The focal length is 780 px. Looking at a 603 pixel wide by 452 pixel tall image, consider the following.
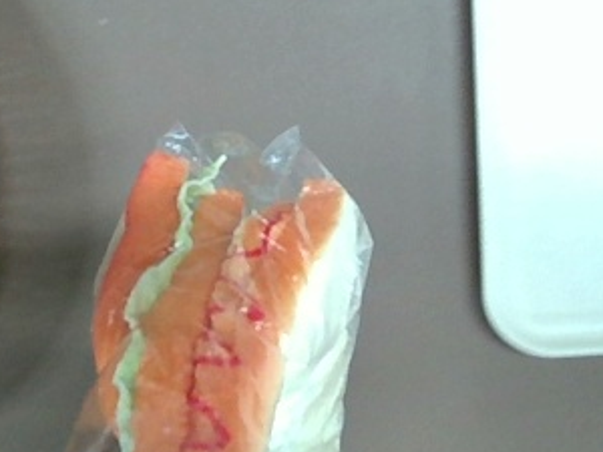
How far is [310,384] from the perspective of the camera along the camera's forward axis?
0.499 feet

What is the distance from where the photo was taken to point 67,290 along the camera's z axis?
394 millimetres

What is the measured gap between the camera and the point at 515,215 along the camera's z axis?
0.38 metres

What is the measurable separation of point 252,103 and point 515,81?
125mm

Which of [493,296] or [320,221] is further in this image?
[493,296]

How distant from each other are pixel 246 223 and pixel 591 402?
11.47 inches

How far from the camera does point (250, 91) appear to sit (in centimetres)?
37.6

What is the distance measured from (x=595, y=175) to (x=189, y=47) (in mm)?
203

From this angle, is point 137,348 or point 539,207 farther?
point 539,207

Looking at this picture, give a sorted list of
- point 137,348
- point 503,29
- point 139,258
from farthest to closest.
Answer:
point 503,29
point 139,258
point 137,348

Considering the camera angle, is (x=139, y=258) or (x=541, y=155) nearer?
(x=139, y=258)

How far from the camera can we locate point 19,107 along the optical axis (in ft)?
1.24

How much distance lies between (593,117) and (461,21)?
0.08 m

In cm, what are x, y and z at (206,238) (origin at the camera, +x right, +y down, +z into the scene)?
(-2.1, 0.3, 17.1)

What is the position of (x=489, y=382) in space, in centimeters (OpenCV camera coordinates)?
(9.4, 7.8, 40.1)

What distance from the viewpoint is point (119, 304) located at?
0.516ft

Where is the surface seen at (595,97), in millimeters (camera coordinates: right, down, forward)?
(137, -60, 372)

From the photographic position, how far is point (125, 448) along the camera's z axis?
12.6 cm

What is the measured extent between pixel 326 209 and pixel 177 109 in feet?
0.71

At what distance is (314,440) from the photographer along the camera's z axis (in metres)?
0.15

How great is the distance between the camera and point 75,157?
15.02 inches

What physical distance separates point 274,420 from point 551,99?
0.914 feet

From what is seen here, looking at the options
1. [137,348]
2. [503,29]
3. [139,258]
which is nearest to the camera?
[137,348]
